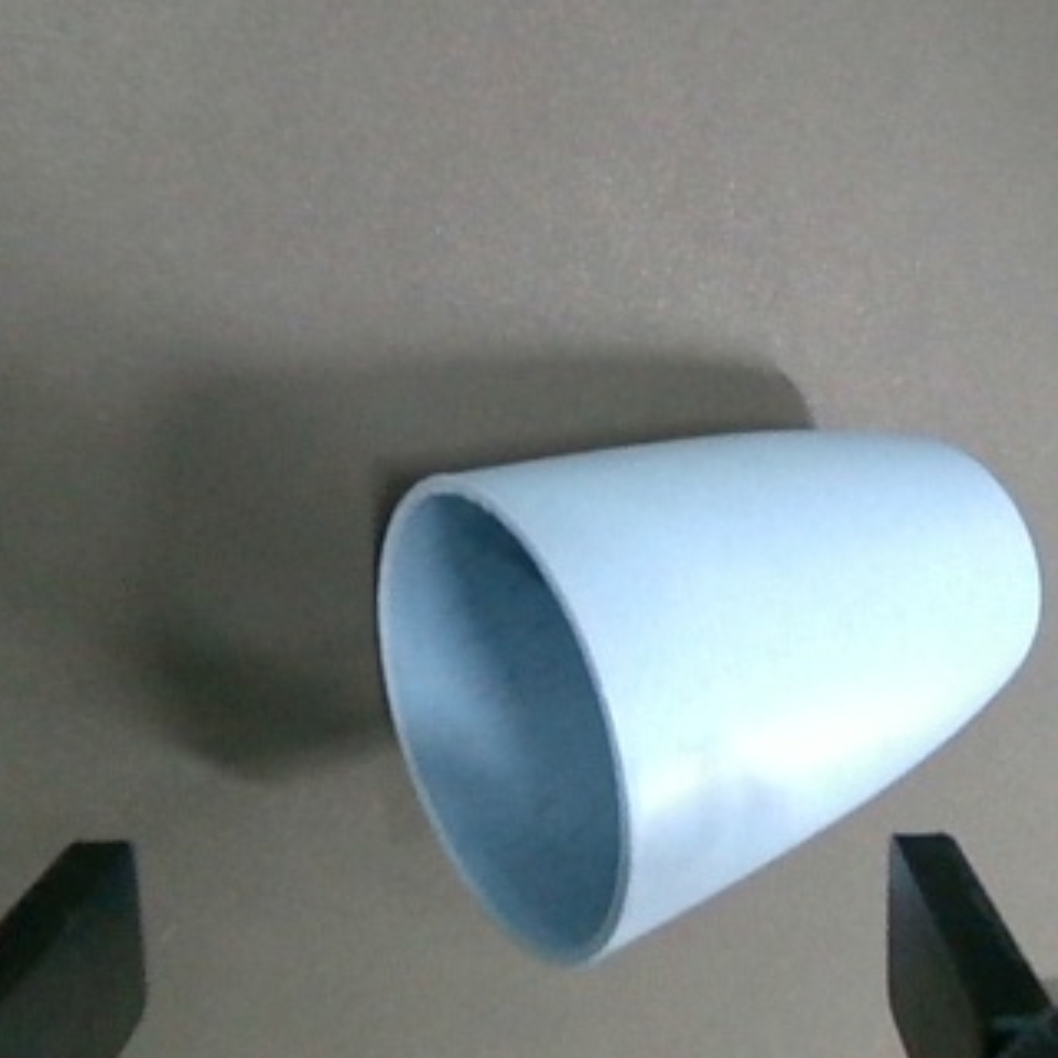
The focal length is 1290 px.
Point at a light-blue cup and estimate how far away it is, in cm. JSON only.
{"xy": [666, 652], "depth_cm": 18.8}
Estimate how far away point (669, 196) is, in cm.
23.1
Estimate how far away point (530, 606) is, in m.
0.24
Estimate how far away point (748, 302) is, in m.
0.25
